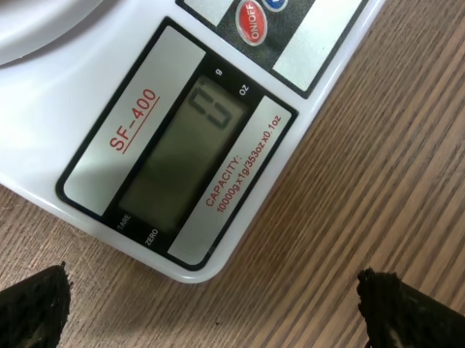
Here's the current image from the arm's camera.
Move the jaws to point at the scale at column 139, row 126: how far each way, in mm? left: 26 millimeters, up: 41 millimeters
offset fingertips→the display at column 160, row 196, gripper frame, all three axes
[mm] left: 20 millimeters, up: 19 millimeters, forward: 21 millimeters
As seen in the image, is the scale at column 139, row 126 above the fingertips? yes
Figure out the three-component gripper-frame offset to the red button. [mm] right: 10 millimeters, up: 73 millimeters, forward: 49 millimeters
